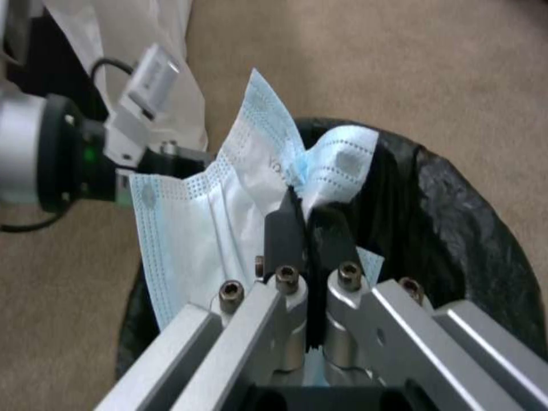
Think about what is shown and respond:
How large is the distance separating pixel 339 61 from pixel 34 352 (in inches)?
39.76

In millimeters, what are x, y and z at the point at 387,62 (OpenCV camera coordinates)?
(388, -371, 950)

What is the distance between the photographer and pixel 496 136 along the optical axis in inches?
29.53

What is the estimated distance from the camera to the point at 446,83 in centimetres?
87.4

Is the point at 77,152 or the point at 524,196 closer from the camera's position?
the point at 77,152

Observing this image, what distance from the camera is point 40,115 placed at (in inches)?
7.65

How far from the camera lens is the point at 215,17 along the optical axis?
1188 millimetres

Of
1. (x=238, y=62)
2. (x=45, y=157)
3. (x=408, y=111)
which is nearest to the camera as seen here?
(x=45, y=157)

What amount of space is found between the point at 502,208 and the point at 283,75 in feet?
2.22

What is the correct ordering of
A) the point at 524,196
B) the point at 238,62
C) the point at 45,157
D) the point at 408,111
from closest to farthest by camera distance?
the point at 45,157
the point at 524,196
the point at 408,111
the point at 238,62

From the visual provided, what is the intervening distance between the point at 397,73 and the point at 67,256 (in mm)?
1020

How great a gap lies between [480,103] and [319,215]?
952mm

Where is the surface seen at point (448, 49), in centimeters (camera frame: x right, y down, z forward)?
(60.6, -41.1, 96.5)

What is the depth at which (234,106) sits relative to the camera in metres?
0.88

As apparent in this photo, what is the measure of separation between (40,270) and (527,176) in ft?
3.84

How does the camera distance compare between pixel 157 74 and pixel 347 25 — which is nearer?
pixel 157 74

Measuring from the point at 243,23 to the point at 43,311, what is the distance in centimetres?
99.1

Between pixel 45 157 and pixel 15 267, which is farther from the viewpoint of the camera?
pixel 15 267

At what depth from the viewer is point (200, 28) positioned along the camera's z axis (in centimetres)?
114.5

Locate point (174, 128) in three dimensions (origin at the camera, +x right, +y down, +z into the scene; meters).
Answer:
(-0.248, -0.146, 0.692)

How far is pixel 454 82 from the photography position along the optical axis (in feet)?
2.87

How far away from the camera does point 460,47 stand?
38.09 inches

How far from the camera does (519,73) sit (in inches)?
34.46
